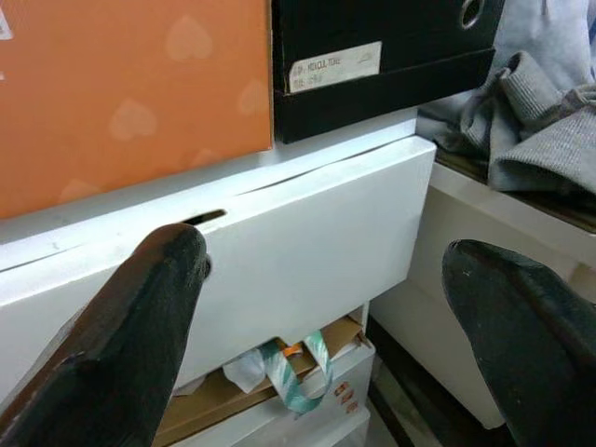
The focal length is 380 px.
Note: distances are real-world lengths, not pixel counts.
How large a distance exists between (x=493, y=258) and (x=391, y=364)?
475 mm

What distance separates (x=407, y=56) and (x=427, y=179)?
0.104 metres

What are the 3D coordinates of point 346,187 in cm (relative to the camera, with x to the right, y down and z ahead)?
(3.1, -2.4, 26.1)

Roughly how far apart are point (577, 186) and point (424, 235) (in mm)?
136

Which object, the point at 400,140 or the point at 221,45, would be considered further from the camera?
the point at 400,140

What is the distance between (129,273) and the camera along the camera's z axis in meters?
0.071

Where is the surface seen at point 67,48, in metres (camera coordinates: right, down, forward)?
(-0.091, -0.068, 0.147)

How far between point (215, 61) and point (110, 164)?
0.228 feet

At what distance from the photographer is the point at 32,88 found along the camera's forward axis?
0.148m

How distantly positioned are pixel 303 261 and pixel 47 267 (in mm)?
154

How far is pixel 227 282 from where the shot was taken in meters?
0.243

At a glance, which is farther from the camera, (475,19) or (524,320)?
(475,19)

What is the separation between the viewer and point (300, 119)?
22.4 centimetres

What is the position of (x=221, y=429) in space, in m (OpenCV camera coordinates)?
(-0.079, 0.204, 0.371)

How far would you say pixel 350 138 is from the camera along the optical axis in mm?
272

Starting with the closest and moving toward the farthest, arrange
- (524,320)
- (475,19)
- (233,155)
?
(524,320) → (233,155) → (475,19)

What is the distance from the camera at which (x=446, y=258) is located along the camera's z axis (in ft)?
0.334

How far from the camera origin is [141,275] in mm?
70

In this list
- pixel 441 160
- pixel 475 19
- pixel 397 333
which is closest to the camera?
pixel 475 19

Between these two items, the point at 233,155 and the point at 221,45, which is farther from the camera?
the point at 233,155

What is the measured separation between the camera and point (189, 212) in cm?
21.9

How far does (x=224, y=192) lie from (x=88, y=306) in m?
0.170

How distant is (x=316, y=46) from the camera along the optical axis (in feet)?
0.670
